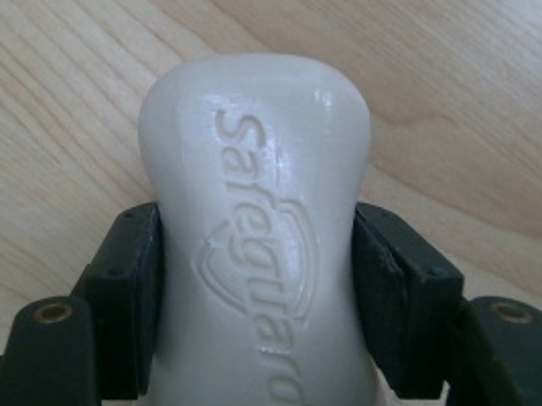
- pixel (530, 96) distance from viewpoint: 14.3 cm
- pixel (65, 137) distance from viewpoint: 11.9 cm
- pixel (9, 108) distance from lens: 11.9 cm
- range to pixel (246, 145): 7.4 cm
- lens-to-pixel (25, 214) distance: 11.2 cm
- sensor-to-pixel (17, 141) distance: 11.7 cm
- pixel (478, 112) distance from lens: 13.9 cm
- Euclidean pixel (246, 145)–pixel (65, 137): 7.0 cm
